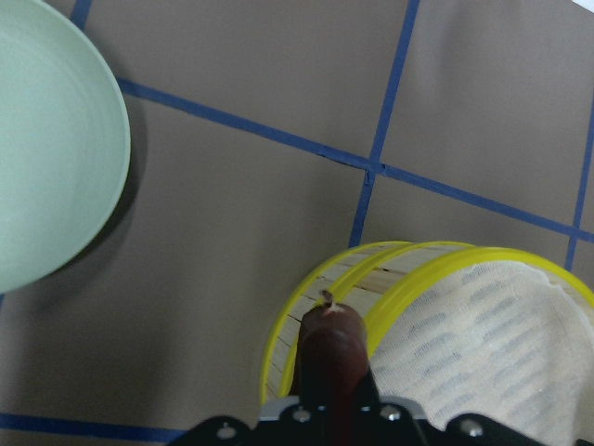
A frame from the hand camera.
closest to lens, the spot at pixel [199, 162] or the spot at pixel [570, 219]: The spot at pixel [199, 162].
farther of the spot at pixel [428, 273] and the spot at pixel [143, 403]: The spot at pixel [143, 403].
depth diff the spot at pixel [558, 262] - the spot at pixel [40, 202]: 15 centimetres.
viewer distance to the spot at pixel [238, 399]: 33 centimetres.
